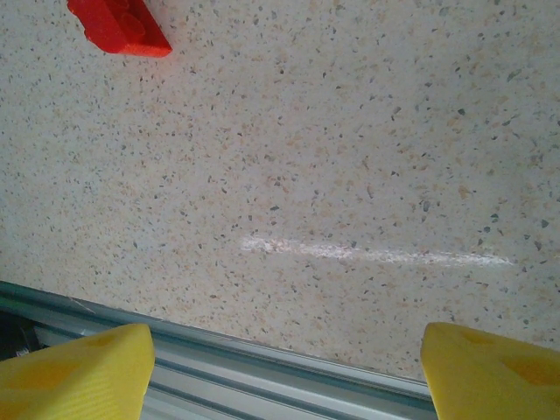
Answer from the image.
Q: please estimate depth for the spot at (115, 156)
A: I'd say 0.236 m.
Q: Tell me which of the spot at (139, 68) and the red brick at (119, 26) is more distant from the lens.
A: The farther one is the spot at (139, 68).
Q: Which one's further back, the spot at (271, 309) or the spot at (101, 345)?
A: Looks like the spot at (271, 309).
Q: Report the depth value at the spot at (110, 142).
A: 0.234 m from the camera.
